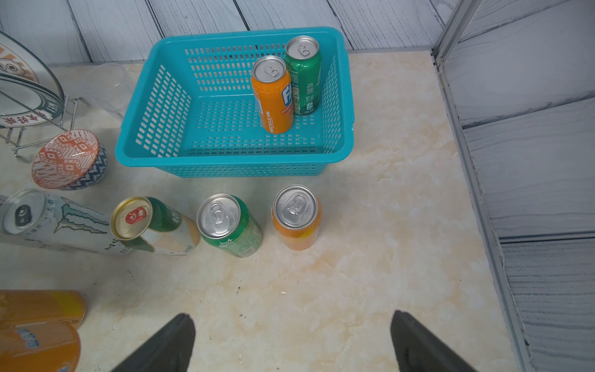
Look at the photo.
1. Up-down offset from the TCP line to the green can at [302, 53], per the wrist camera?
5.2 inches up.
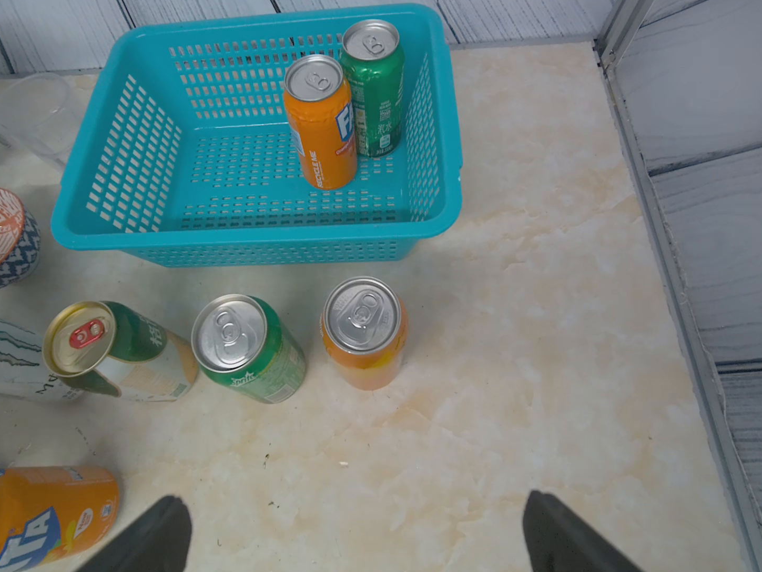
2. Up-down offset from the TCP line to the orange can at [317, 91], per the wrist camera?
4.0 inches up.
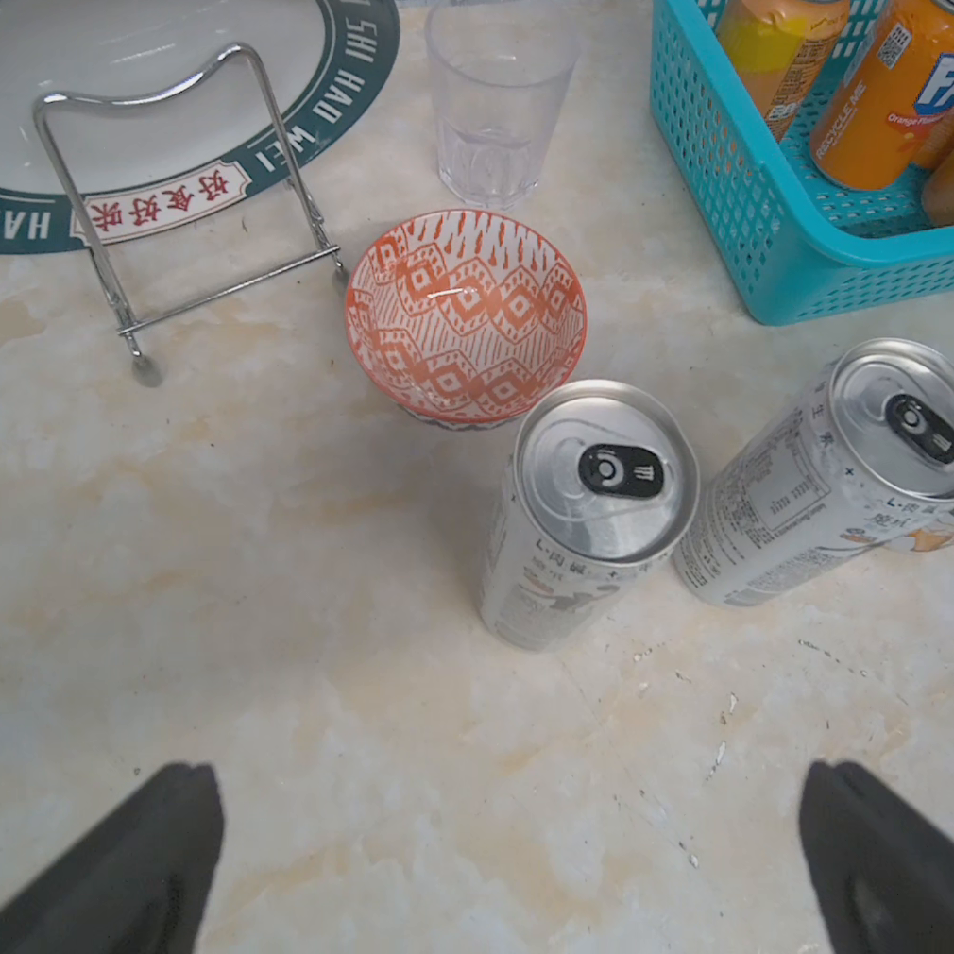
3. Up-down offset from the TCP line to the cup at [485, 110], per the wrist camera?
2.9 inches up.
